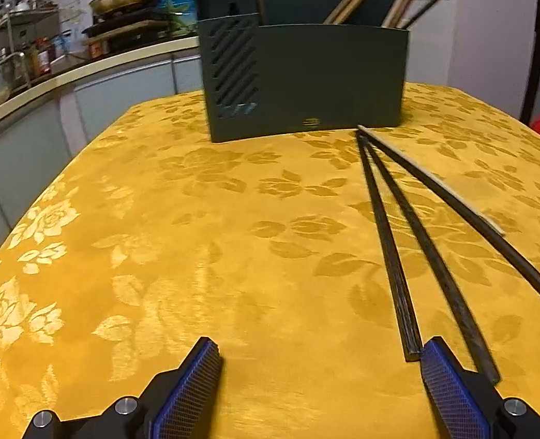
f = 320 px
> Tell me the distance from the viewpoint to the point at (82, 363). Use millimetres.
Around 121 mm.
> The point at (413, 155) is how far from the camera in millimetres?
266 mm, roughly.
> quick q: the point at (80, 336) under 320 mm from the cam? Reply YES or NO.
YES
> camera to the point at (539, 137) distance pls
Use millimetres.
Roughly 332 mm.
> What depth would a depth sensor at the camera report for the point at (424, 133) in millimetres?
I'd estimate 314 mm.
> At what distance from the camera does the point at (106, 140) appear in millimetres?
The depth is 395 mm.
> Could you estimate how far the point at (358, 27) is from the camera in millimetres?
261 mm, roughly.
